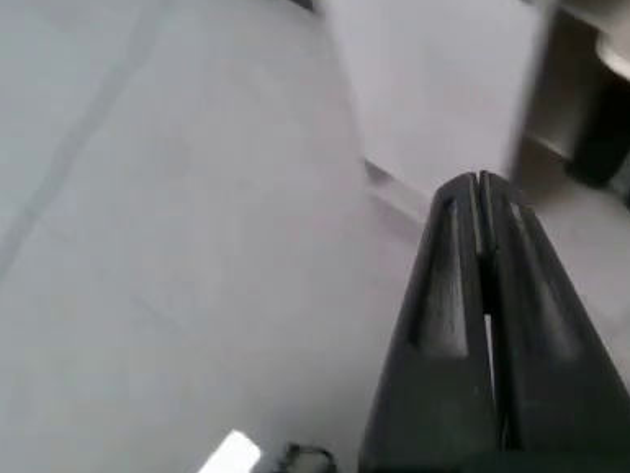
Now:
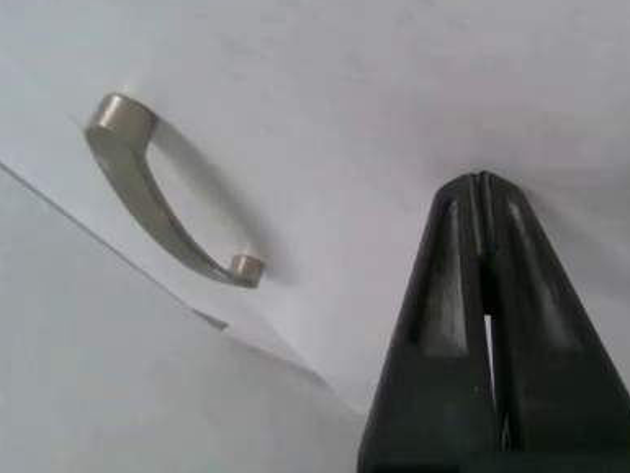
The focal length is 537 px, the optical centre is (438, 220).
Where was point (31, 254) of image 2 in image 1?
[241, 96]
